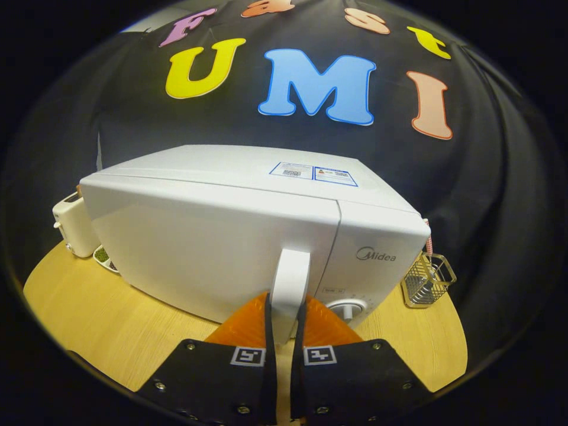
The surface at [309, 129] appears at a camera distance of 20.5 in.
From the look of it, the surface at [180, 191] is 4.8 in from the camera.
The image puts the surface at [175, 312] at a depth of 9.4 in.
Looking through the camera, the surface at [304, 78] is about 17.4 in away.
The z-distance from the camera to the surface at [301, 144] is 21.5 in.
The depth of the surface at [417, 145] is 17.9 in.
The distance from the camera to the surface at [344, 118] is 18.9 in.
